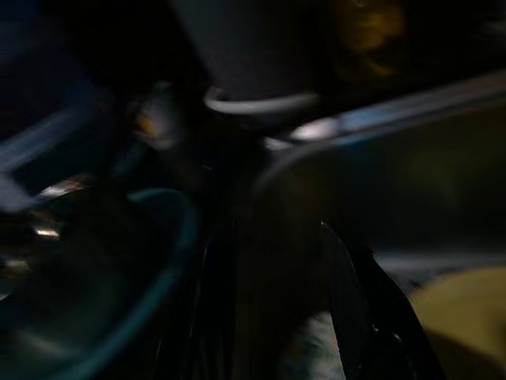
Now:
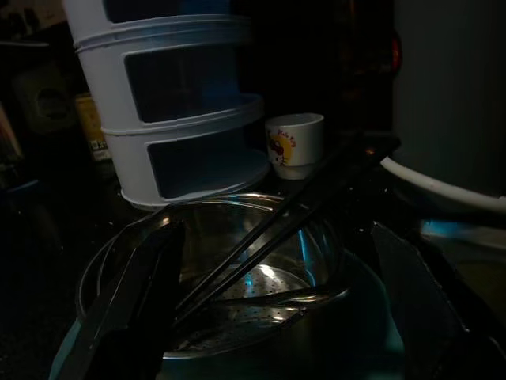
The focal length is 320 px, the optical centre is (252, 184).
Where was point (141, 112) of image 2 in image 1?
out of view
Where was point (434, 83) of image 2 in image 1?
[205, 20]
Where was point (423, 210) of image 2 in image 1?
[260, 130]
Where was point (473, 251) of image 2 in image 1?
[299, 149]
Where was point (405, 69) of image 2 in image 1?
[183, 16]
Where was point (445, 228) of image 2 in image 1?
[279, 139]
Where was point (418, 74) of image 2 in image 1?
[191, 16]
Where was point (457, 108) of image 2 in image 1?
[230, 35]
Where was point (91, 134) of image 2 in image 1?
out of view
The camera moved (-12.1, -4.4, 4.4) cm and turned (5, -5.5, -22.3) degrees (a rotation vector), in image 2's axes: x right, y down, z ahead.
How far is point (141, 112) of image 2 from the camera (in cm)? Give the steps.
In image 1: out of view, so can't triangulate
Estimated depth ≈ 37.9 cm
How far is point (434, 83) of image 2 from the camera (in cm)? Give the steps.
In image 1: (205, 20)
Lens distortion: small
Corrected for the turn = (205, 20) rotated by (-5, 5.5, 22.3) degrees = (294, 54)
Disparity in x = 294 − 434 = -140 px
Pixels from centre = 294 − 252 = 42 px
Depth = (focal length × move right − pixels from centre × move ahead) ÷ disparity = (320 × (-12.1) − 42 × 4.4) ÷ (-140) = (-3872 − 184.8) ÷ (-140) = -4056.8 ÷ (-140) = 29.0 cm
